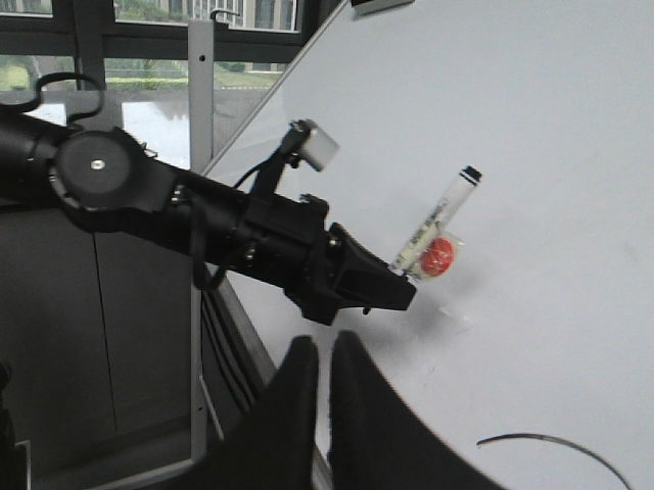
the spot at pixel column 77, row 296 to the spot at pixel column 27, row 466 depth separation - 0.498 m
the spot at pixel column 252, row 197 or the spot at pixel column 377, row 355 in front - The spot at pixel column 252, row 197
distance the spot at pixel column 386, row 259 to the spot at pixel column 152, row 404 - 0.945 m
